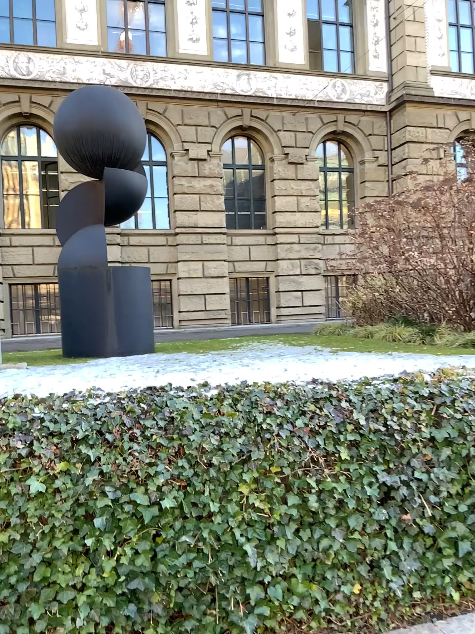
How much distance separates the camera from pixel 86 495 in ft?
7.41

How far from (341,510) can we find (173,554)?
851 millimetres

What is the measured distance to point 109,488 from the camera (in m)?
2.30

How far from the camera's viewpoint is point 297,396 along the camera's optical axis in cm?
288

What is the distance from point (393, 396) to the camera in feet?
9.89

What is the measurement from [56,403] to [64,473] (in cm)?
44

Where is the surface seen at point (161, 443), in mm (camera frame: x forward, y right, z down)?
(2447, -352, 620)

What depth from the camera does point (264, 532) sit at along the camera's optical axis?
2.49 metres

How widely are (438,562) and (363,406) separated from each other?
854 millimetres

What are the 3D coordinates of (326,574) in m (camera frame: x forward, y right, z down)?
(2.53, 0.43, 1.27)

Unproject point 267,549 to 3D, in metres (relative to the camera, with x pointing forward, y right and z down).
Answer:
(2.48, 0.15, 1.13)

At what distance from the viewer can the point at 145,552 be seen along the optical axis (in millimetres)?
2305

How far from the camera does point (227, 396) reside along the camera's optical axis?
2789 millimetres

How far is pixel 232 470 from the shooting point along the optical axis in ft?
8.14

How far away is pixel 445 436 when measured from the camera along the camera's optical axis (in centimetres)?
284

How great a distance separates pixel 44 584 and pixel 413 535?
1.77 m

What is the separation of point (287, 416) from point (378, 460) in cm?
53

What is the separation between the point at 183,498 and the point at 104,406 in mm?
630
